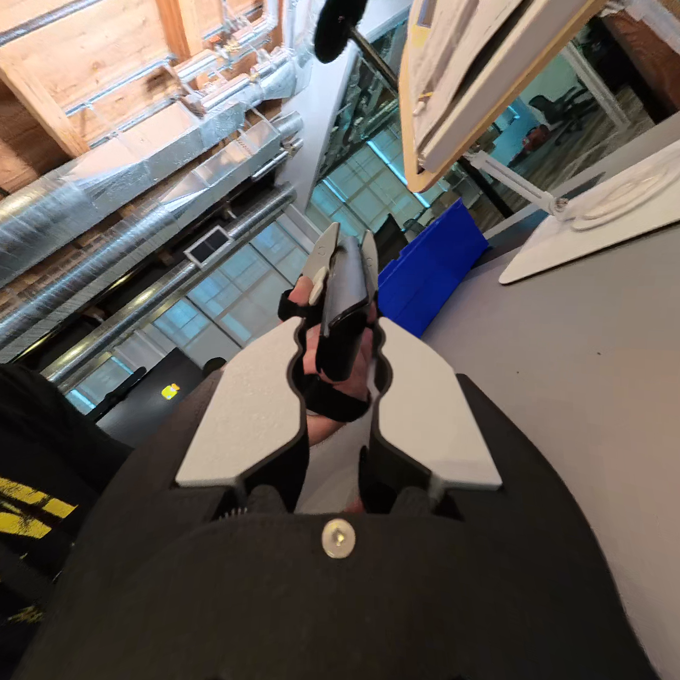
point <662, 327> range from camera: 155 millimetres.
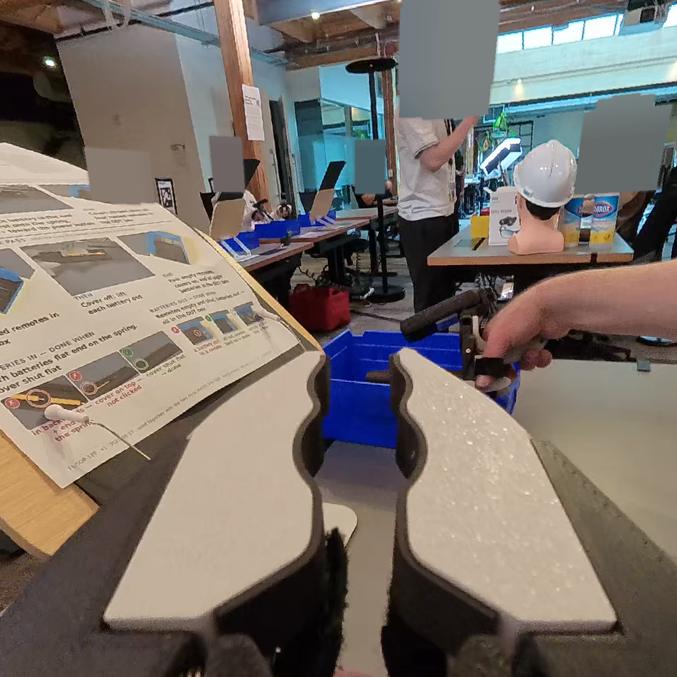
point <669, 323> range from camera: 457 millimetres.
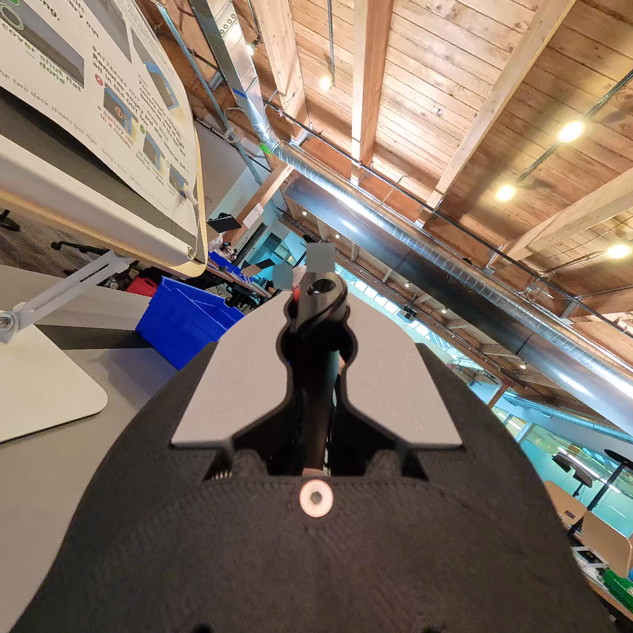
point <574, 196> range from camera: 2637 millimetres.
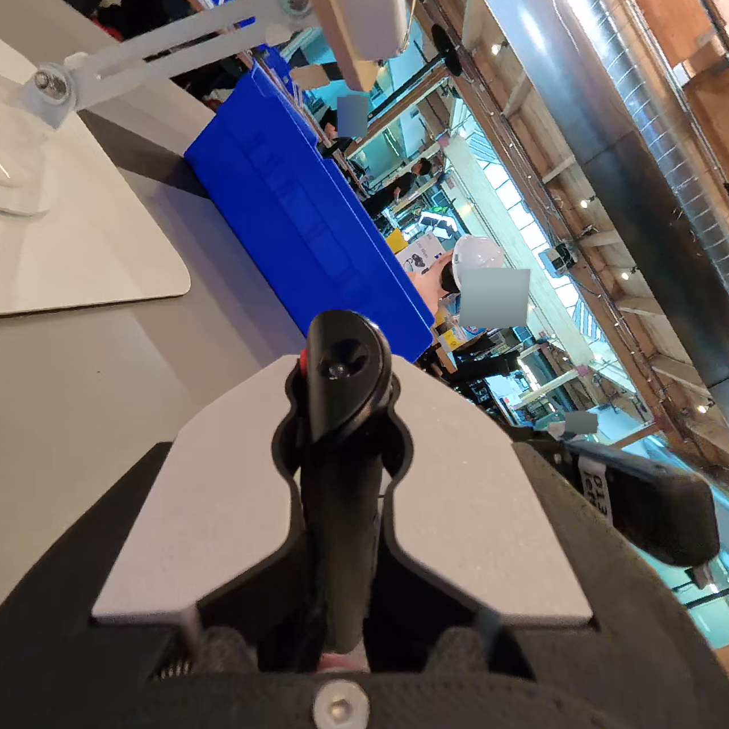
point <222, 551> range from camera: 68 millimetres.
